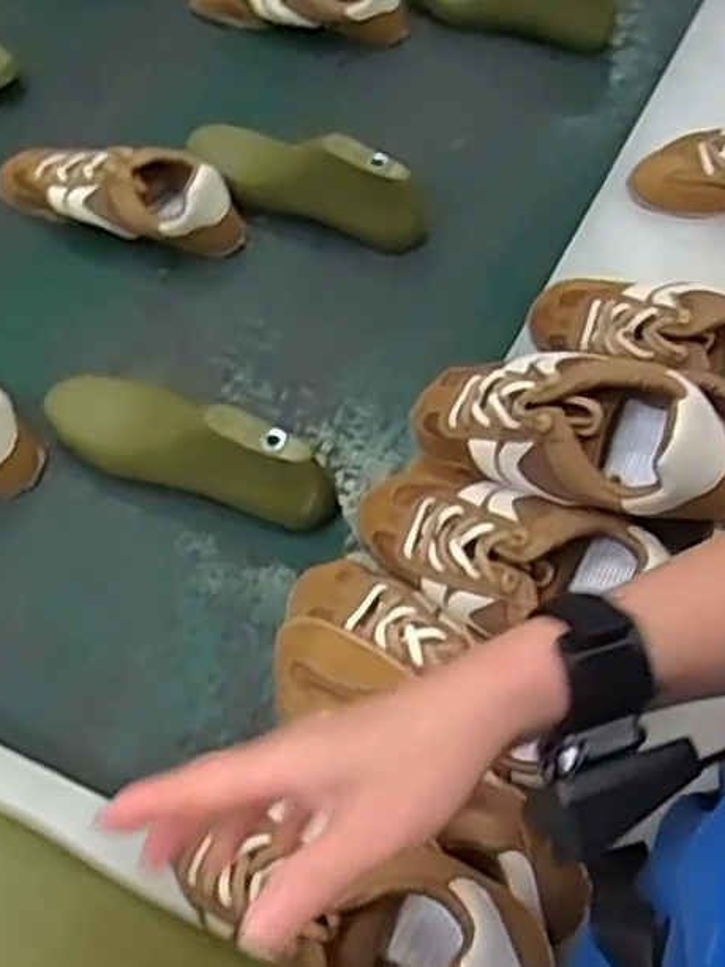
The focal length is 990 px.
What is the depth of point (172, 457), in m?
0.67
